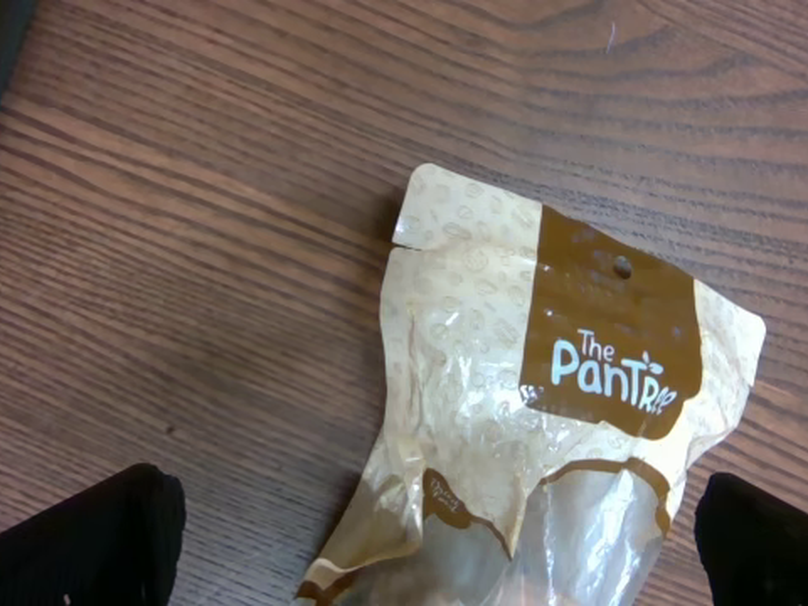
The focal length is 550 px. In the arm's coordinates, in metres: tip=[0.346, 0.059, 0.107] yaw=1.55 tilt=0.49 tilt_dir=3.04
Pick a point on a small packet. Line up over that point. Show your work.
Small packet: at (573, 356)
Going straight down, the gripper lands at: (420, 427)
Offset right in the picture: about 0.044 m
Offset up in the picture: about 0.022 m
Picture right, in the arm's axes = (cos(yaw), sin(yaw)) = (cos(1.55), sin(1.55)) = (0.021, 1.000)
Picture up, in the arm's axes = (-sin(yaw), cos(yaw)) = (-1.000, 0.021)
Move = offset right * picture right + offset up * picture up = 0.044 * (0.021, 1.000) + 0.022 * (-1.000, 0.021) = (-0.021, 0.044) m
Target = tip + move = (0.346, 0.059) + (-0.021, 0.044) = (0.325, 0.103) m
Length of the move = sqrt((-0.021)^2 + 0.044^2) = 0.049 m
Lined up before moving (within 0.02 m)? 0.049 >= 0.02, so no
